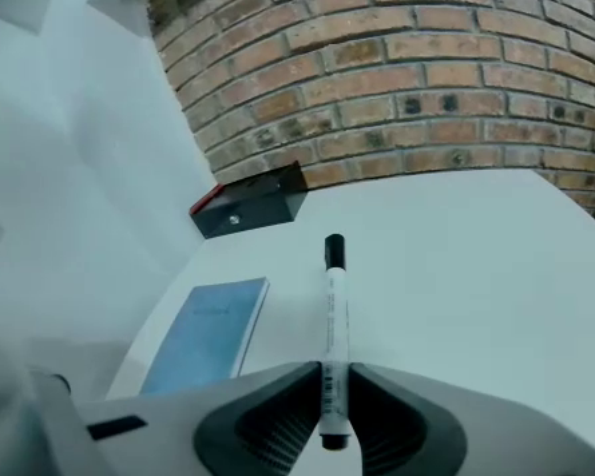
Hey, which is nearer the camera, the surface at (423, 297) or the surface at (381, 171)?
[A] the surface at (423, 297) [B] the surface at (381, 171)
[A] the surface at (423, 297)
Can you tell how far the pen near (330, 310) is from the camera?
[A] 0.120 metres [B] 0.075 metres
[A] 0.120 metres
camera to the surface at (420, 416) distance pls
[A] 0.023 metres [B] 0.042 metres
[B] 0.042 metres
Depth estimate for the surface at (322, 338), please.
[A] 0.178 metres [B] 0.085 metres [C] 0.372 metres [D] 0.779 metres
[A] 0.178 metres
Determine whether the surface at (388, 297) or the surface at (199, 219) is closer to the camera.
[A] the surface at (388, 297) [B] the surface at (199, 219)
[A] the surface at (388, 297)
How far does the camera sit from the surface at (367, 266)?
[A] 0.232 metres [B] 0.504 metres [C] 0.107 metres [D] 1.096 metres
[A] 0.232 metres
